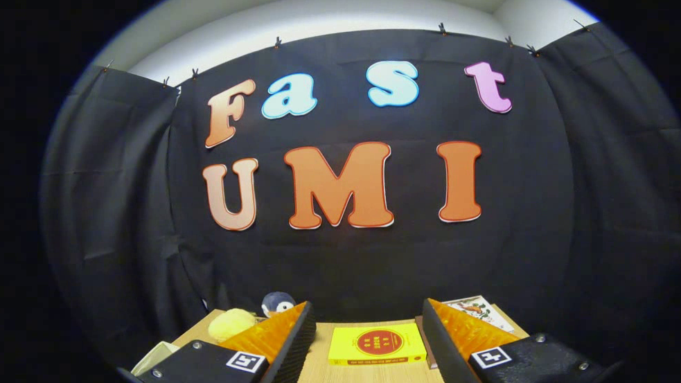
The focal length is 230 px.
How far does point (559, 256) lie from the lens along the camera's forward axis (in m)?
0.56

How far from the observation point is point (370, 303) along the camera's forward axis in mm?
706

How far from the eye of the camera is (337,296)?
0.73 meters

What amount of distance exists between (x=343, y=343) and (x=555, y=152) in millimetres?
1081

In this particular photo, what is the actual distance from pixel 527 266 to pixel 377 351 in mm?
660

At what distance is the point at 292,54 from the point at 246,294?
1252 mm

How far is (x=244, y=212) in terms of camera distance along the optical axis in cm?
84.2

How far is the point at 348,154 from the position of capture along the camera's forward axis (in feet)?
2.46

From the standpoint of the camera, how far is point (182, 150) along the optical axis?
3.081ft

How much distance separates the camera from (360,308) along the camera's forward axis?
28.03 inches

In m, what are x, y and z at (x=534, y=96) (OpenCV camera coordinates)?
(0.788, -0.500, 0.613)

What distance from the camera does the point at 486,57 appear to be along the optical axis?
664 millimetres

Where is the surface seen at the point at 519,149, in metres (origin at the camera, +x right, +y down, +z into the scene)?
(0.642, -0.196, 0.630)

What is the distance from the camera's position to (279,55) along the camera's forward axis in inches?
33.76

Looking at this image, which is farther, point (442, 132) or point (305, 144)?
point (305, 144)

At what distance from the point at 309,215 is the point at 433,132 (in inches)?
20.92

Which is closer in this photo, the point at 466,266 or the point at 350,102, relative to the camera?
the point at 466,266

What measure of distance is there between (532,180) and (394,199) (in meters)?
0.54

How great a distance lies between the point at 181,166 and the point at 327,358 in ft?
3.67

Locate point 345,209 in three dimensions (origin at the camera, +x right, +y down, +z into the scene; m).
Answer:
(0.015, 0.067, 0.745)

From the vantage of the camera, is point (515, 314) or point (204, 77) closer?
point (515, 314)
